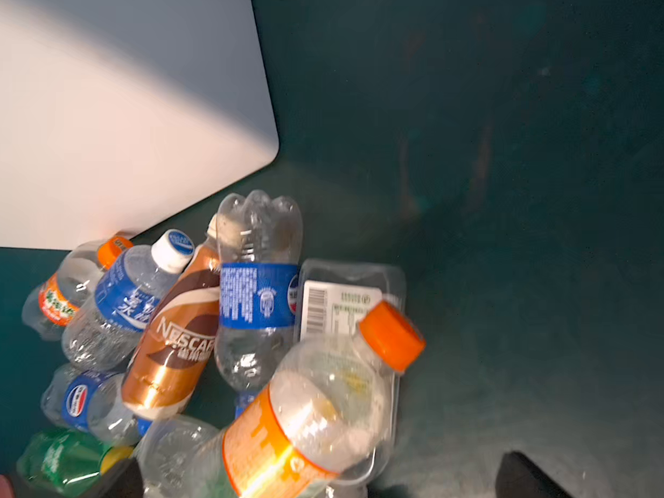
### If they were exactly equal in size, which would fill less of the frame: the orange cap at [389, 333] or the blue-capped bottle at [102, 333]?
The blue-capped bottle.

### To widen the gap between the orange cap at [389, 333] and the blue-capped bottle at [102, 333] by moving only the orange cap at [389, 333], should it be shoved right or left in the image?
Right.

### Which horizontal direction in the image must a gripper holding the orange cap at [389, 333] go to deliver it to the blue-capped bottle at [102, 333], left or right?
Left.

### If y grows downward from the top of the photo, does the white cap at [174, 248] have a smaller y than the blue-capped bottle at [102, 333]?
Yes.

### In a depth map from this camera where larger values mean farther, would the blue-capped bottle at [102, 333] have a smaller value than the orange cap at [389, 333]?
No.

